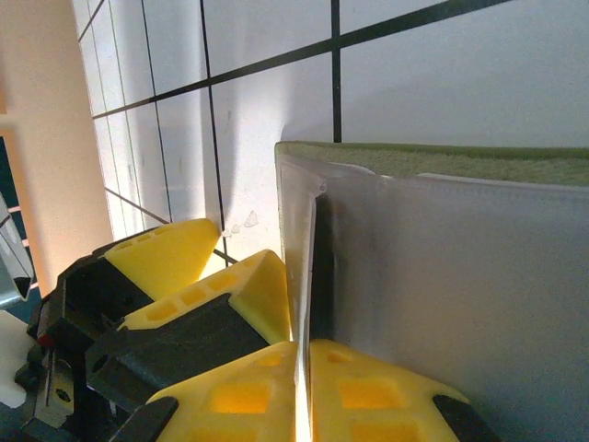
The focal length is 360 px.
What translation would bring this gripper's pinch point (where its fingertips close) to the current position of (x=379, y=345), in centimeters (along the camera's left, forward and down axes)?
(-2.2, 0.9, 0.0)

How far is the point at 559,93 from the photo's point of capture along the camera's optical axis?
0.071m

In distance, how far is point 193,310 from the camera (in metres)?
0.120

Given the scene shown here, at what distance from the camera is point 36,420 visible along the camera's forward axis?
0.114 m

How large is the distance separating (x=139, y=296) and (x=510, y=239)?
19.3 cm

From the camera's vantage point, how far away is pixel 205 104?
0.668 ft

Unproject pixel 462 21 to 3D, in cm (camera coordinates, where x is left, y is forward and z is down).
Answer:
(-3.9, 8.3, -4.7)

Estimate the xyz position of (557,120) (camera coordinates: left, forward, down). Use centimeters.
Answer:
(-5.3, 7.2, -2.1)

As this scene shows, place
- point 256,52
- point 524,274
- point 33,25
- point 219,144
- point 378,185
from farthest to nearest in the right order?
point 33,25 > point 219,144 > point 256,52 > point 378,185 > point 524,274

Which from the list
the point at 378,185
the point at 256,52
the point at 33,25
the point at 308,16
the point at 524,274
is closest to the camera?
the point at 524,274

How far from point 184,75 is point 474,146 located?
18.7 centimetres

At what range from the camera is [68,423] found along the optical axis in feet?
0.397

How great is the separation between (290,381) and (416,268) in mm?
41

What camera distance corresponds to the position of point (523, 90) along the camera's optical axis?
0.250ft

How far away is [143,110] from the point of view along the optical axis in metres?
0.306

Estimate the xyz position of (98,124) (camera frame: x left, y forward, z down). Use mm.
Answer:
(266, 489, -136)

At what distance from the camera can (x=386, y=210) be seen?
0.095m

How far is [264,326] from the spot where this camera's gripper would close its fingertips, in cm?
3.7

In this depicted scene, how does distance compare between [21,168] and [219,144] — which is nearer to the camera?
[219,144]

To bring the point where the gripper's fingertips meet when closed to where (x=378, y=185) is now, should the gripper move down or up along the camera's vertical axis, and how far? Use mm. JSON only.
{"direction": "up", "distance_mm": 45}

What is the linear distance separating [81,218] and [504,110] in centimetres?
64.3

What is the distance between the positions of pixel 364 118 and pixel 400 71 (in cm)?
1.8

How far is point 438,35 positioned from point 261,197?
0.342 ft

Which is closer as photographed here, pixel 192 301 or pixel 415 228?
pixel 415 228

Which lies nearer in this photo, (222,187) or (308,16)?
(308,16)

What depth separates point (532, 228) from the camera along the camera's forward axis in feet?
0.220

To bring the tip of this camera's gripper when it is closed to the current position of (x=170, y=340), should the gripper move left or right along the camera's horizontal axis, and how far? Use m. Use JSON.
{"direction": "left", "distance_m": 0.040}
